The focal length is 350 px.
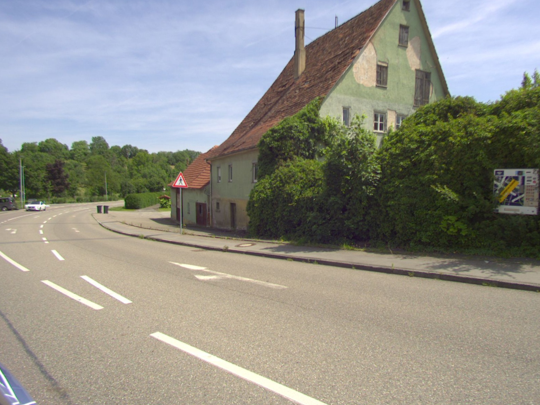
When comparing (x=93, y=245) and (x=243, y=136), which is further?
(x=243, y=136)

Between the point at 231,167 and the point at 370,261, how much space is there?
15.4 meters

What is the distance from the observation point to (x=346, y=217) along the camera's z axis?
35.0 feet

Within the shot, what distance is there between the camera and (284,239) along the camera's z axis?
1263 cm

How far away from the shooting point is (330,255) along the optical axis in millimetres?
9587

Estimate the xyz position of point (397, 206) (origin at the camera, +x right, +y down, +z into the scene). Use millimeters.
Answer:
(3607, 95, 9689)

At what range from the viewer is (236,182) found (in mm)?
21386

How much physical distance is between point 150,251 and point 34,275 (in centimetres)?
480

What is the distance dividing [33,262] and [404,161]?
36.1 feet

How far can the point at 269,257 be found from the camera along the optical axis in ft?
33.8

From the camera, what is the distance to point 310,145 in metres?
15.8

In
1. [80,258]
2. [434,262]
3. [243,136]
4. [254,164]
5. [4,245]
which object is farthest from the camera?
[243,136]

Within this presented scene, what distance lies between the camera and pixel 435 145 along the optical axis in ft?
30.9

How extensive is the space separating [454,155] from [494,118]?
1308mm

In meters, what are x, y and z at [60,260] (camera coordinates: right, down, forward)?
(-6.17, 1.66, 10.24)

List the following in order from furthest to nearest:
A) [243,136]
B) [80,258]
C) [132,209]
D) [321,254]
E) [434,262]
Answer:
[132,209]
[243,136]
[80,258]
[321,254]
[434,262]

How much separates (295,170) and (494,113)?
6.78m

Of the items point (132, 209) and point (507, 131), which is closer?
point (507, 131)

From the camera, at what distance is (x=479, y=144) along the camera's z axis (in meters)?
8.58

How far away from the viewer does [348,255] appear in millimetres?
9353

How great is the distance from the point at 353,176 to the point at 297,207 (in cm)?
284

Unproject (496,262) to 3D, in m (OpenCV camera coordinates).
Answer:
(4.91, 1.26, 7.43)

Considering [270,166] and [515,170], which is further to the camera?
[270,166]
